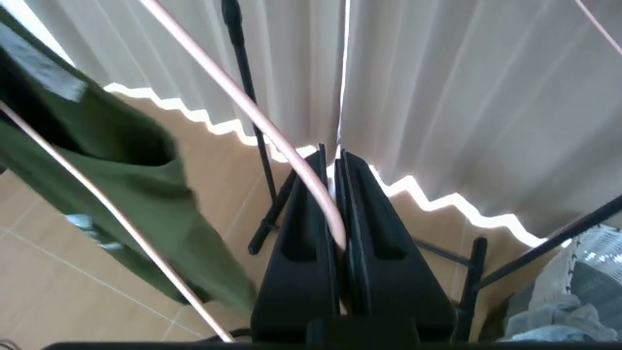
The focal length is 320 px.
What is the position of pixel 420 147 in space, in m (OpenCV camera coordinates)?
(0.342, -0.093, 0.996)

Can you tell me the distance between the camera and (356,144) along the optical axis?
3.564ft

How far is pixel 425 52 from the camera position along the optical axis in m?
0.724

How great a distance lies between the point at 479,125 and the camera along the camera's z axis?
853 mm

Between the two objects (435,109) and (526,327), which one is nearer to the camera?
(526,327)

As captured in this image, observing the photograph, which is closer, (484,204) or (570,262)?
(570,262)

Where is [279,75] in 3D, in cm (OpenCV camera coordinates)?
(-9.2, -29.9, 93.3)

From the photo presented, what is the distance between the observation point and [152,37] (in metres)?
0.964

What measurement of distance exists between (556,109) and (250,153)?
3.239ft

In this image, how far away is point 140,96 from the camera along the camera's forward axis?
1267 mm

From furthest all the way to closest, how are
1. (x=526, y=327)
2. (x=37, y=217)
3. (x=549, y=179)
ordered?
1. (x=37, y=217)
2. (x=549, y=179)
3. (x=526, y=327)

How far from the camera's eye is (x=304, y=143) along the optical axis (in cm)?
118.1

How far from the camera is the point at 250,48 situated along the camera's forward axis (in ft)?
2.860

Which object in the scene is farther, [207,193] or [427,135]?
[207,193]

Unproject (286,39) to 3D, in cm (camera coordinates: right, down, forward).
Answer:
(-6.3, -35.3, 81.3)

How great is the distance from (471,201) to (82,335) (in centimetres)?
136.8

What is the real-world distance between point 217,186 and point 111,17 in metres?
0.636

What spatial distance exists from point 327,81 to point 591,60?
574 mm

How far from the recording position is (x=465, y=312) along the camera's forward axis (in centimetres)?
95.4

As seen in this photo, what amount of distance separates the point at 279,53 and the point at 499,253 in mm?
940

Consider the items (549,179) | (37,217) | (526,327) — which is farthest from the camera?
(37,217)

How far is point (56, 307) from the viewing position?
40.57 inches

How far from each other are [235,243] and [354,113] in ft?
1.975
